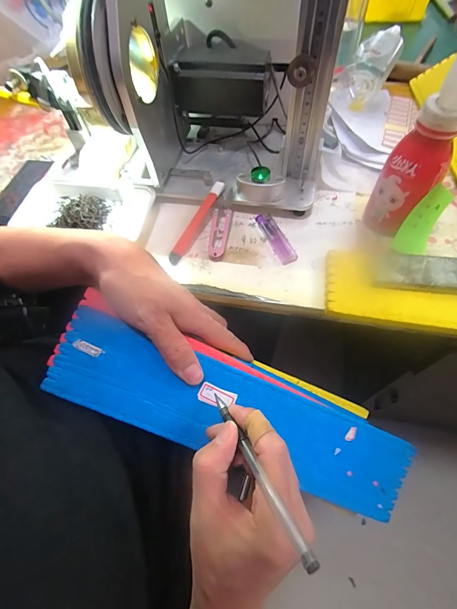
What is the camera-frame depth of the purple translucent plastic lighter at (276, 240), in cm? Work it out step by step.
Edges: (261, 214), (291, 263)
Real size across the view ≈ 6.8 cm
Size in pixels = √((291 − 261)² + (263 − 214)²) = 57 px
Focal length ≈ 300 px
Distance = focal length × real size ÷ size in pixels = 300 × 6.8 ÷ 57 = 35.8 cm
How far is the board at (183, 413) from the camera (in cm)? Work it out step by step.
Edges: (58, 342), (404, 479)
Real size across the view ≈ 34.0 cm
Size in pixels = √((404 − 58)² + (479 − 342)²) = 372 px
Distance = focal length × real size ÷ size in pixels = 300 × 34.0 ÷ 372 = 27.4 cm
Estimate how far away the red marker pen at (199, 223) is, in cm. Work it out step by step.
Edges: (223, 182), (171, 263)
Real size across the view ≈ 11.9 cm
Size in pixels = √((223 − 171)² + (263 − 182)²) = 96 px
Distance = focal length × real size ÷ size in pixels = 300 × 11.9 ÷ 96 = 37.2 cm
